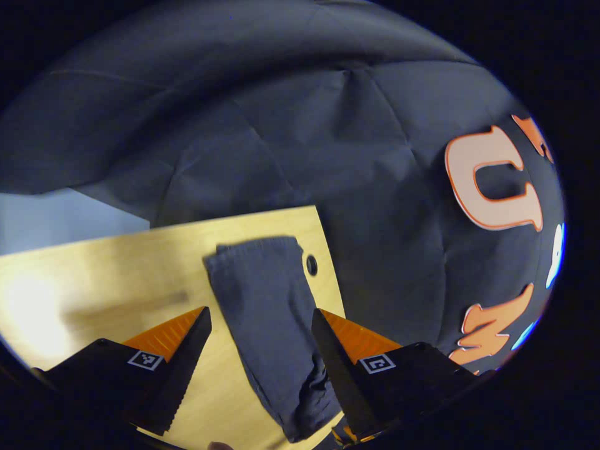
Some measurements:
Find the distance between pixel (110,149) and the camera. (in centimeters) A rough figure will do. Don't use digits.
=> thirty-five centimetres
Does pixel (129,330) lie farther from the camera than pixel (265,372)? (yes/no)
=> no
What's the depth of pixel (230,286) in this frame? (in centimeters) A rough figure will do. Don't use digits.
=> twenty-four centimetres
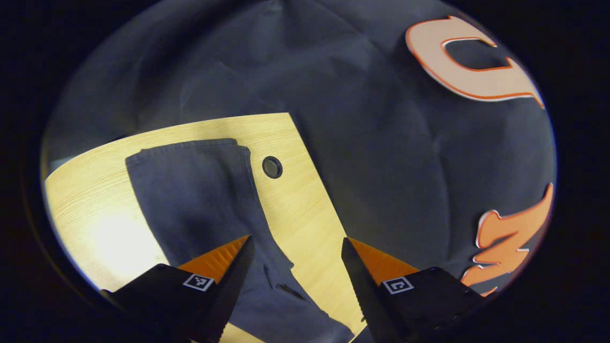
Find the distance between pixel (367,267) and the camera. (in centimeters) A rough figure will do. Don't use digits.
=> nine centimetres
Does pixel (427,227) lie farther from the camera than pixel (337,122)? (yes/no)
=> no
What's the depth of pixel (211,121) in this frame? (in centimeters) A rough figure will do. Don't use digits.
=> thirty-four centimetres
